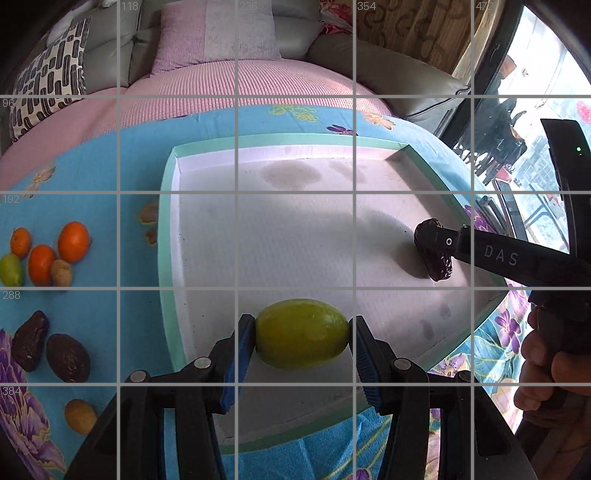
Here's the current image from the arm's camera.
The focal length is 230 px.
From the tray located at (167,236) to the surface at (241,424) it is 4.9 inches.
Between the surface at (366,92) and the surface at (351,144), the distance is 15.5 inches.
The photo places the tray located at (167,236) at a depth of 5.1 inches.
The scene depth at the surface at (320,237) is 7.2 inches.
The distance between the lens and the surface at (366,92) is 18.1 inches.
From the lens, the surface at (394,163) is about 10.9 inches away.
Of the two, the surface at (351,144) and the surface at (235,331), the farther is the surface at (351,144).
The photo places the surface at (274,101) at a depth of 13.8 inches.
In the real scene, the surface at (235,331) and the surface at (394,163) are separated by 11.5 inches, point to point.
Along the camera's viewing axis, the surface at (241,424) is 4.1 inches out.
